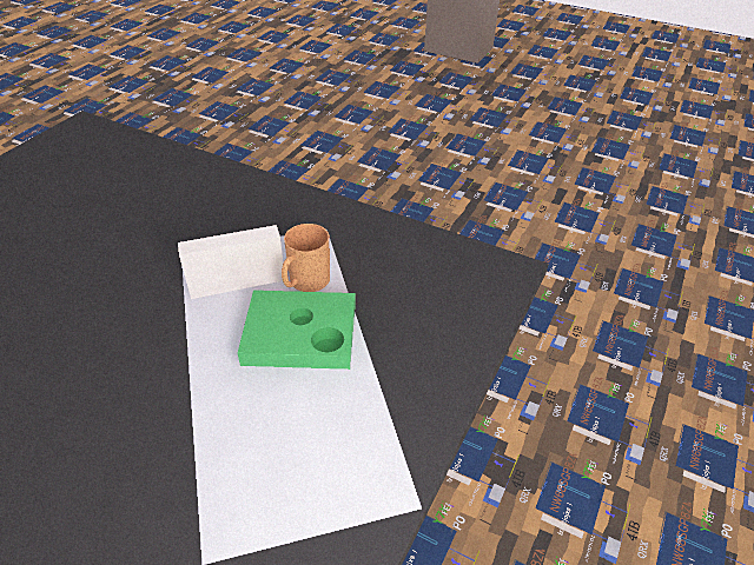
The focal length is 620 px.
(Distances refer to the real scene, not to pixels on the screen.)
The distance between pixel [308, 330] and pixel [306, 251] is 0.131 m.
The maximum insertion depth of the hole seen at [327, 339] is 0.027 m.
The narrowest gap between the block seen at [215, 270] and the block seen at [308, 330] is 0.040 m.
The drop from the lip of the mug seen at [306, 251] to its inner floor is 0.089 m.
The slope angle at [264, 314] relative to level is 0 deg.
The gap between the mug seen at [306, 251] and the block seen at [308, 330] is 0.011 m.
